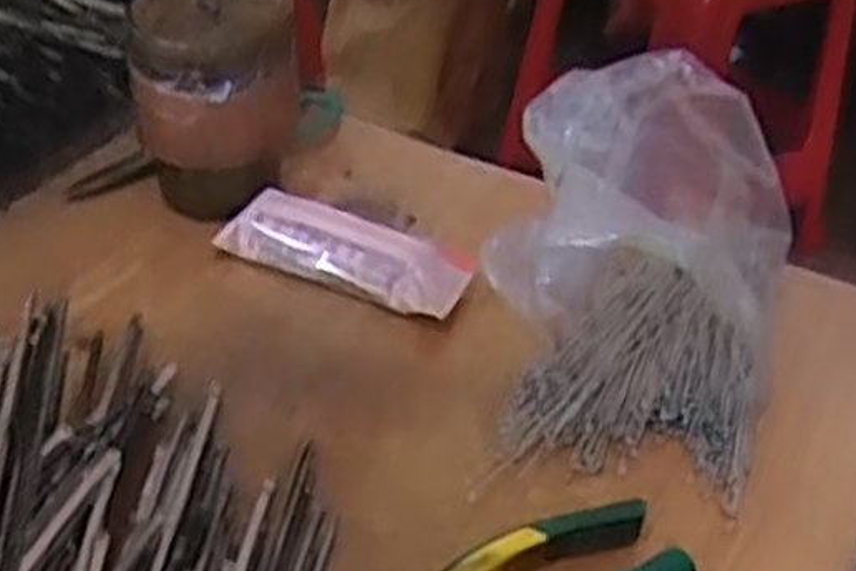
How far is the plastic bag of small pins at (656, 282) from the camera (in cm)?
56.5
